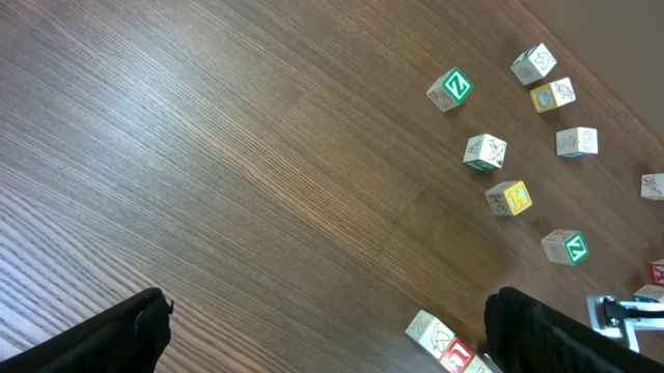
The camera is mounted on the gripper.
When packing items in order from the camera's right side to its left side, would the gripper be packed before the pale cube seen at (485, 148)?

No

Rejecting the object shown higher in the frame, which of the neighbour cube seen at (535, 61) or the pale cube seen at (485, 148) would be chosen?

The pale cube

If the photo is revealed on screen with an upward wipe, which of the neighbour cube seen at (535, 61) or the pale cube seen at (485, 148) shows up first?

The pale cube

